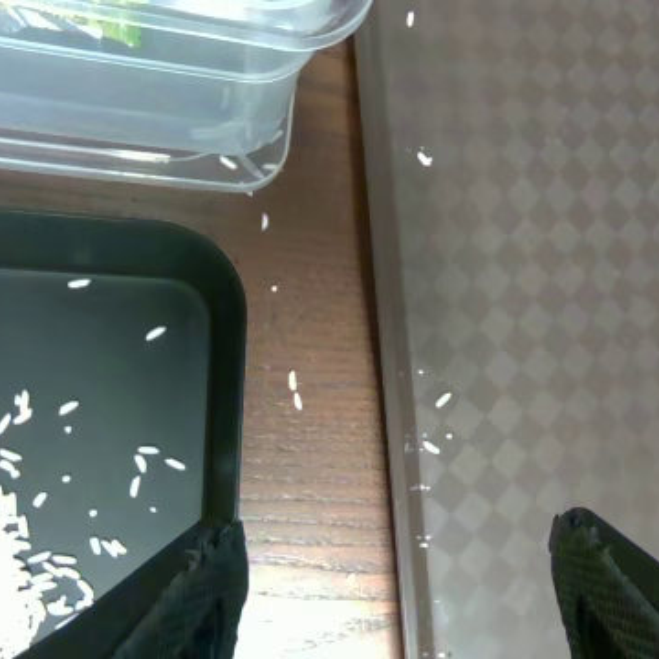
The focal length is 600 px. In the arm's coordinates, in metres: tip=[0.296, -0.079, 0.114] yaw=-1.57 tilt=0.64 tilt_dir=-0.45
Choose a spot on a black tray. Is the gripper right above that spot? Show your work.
Black tray: at (57, 345)
Spot straight below the gripper: (283, 461)
Offset right in the picture ≈ -0.075 m
Offset up in the picture ≈ 0.039 m
Picture right, in the arm's axes = (cos(yaw), sin(yaw)) = (cos(-1.57), sin(-1.57)) = (0.001, -1.000)
Picture up, in the arm's axes = (-sin(yaw), cos(yaw)) = (1.000, 0.001)
Move = offset right * picture right + offset up * picture up = -0.075 * (0.001, -1.000) + 0.039 * (1.000, 0.001) = (0.039, 0.075) m
Goal = tip + move = (0.296, -0.079) + (0.039, 0.075) = (0.335, -0.004) m
Length of the move = sqrt(0.039^2 + 0.075^2) = 0.085 m
Lined up (within 0.02 m)? 0.085 >= 0.02, so no
